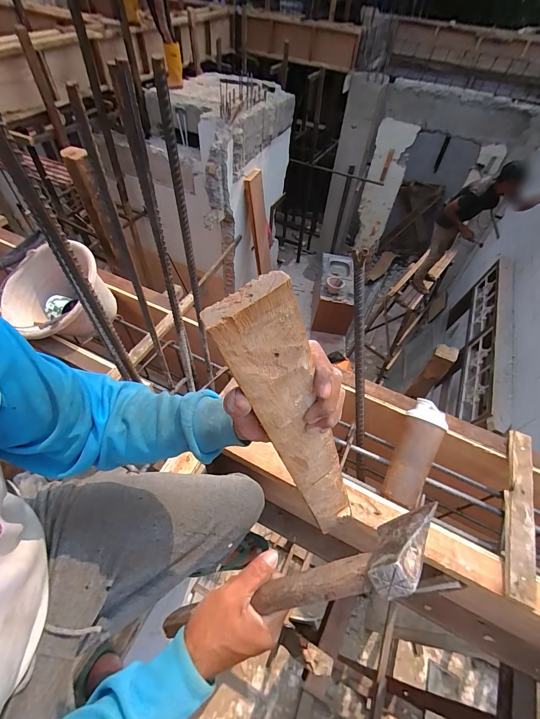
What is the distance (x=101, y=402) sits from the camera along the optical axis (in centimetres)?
38.3

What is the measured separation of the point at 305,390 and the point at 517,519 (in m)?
0.602

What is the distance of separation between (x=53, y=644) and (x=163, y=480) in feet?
0.748

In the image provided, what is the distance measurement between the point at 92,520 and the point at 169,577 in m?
0.153

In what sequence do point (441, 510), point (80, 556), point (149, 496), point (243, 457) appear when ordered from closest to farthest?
1. point (80, 556)
2. point (149, 496)
3. point (243, 457)
4. point (441, 510)

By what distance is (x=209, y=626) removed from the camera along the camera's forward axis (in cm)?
29.2

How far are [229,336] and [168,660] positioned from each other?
31.2cm

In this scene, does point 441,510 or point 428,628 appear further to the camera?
point 428,628

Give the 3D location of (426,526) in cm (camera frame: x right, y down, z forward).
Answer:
(12.8, 13.8, 26.2)

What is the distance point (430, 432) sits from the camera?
0.652 m

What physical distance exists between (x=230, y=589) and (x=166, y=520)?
0.230 m

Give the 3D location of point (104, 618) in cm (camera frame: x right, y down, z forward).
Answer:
(-24.9, 38.9, 47.9)

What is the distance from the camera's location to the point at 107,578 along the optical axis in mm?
457

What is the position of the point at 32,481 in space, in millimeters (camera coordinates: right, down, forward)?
(-384, 197, 515)

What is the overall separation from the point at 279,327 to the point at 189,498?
0.427m

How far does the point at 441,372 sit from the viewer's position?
829mm

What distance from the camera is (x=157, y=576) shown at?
504mm

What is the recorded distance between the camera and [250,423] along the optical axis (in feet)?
0.918

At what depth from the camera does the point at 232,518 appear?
53.9 cm

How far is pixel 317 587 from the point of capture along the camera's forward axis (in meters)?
0.264

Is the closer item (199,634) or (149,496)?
(199,634)

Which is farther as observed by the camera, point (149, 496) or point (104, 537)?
point (149, 496)

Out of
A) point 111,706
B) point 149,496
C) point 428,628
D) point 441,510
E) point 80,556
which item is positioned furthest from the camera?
point 428,628
